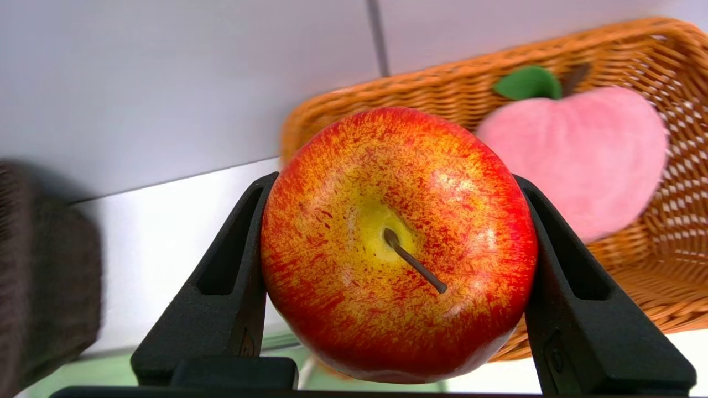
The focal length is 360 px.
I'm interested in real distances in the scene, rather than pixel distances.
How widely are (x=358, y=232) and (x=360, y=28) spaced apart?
6.82 inches

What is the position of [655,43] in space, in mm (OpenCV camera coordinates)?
(203, -109, 243)

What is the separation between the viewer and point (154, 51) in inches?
8.36

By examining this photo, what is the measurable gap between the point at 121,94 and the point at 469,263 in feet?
0.858

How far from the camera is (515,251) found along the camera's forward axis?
8.4cm

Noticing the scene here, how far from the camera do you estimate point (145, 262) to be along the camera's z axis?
365mm

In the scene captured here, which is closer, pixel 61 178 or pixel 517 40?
pixel 517 40

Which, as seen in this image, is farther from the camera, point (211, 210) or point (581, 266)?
point (211, 210)

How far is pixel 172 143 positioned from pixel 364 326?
288mm

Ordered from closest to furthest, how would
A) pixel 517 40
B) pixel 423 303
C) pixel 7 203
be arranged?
pixel 423 303, pixel 517 40, pixel 7 203

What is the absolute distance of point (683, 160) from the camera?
0.816 ft

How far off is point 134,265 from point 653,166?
44.3 cm

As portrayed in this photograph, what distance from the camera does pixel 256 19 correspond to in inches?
7.93

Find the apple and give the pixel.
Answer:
(398, 244)

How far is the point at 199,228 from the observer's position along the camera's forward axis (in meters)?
0.369

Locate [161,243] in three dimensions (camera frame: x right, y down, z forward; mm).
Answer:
(-201, 41, 369)

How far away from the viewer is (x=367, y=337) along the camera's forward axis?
0.081 metres

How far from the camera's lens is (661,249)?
0.263 metres
